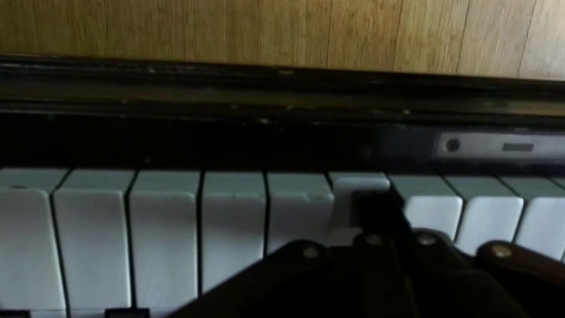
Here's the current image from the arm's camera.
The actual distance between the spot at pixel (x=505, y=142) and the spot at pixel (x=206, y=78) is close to 5 inches.
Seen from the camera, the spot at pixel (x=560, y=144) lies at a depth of 7 inches.
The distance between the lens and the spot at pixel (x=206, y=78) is 8 inches.
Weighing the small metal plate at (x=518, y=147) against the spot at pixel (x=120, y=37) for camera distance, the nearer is the small metal plate at (x=518, y=147).
